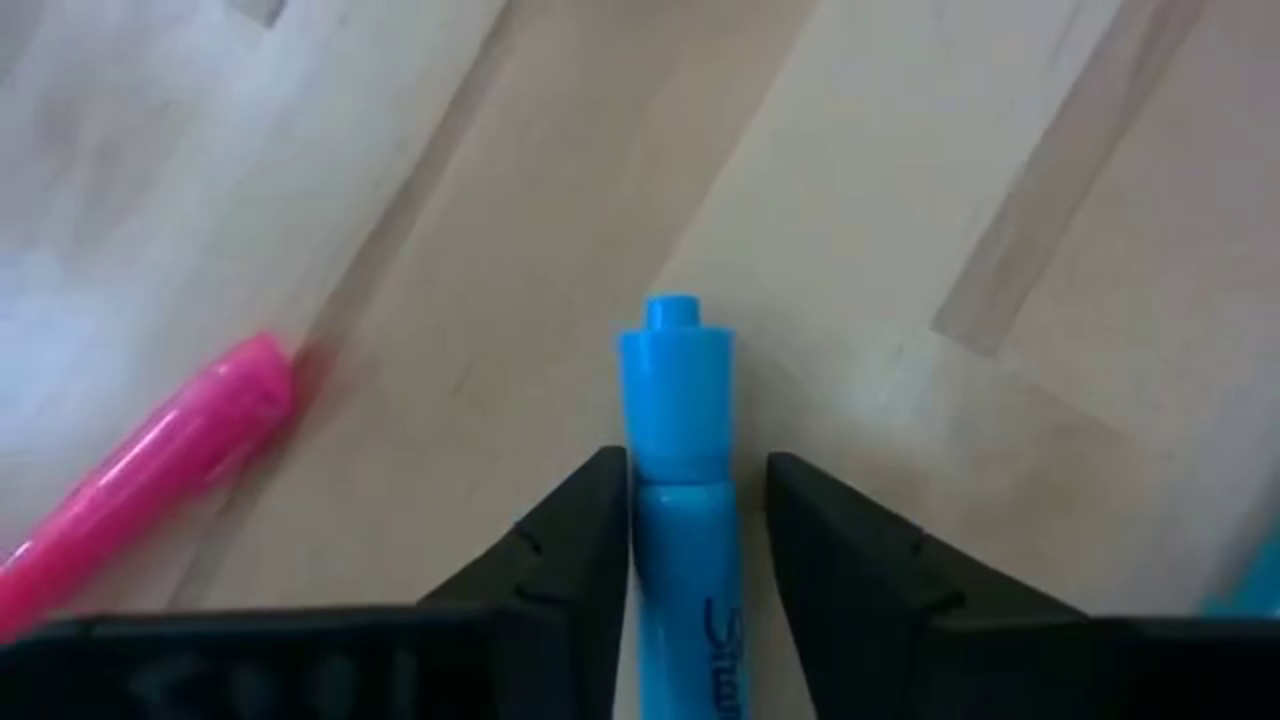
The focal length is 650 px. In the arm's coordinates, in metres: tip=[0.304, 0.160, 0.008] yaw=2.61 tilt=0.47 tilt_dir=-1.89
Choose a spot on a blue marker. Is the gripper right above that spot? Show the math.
Blue marker: at (673, 401)
Going straight down, the gripper lands at: (705, 478)
Offset right in the picture ~ -0.004 m
Offset up in the picture ~ 0.013 m
Picture right, in the arm's axes = (cos(yaw), sin(yaw)) = (cos(2.61), sin(2.61)) = (-0.862, 0.507)
Picture up, in the arm's axes = (-sin(yaw), cos(yaw)) = (-0.507, -0.862)
Move = offset right * picture right + offset up * picture up = -0.004 * (-0.862, 0.507) + 0.013 * (-0.507, -0.862) = (-0.003, -0.013) m
Goal = tip + move = (0.304, 0.160) + (-0.003, -0.013) = (0.301, 0.147) m
Length of the move = sqrt((-0.003)**2 + (-0.013)**2) = 0.013 m
Lined up (within 0.02 m)? 0.013 < 0.02, so yes
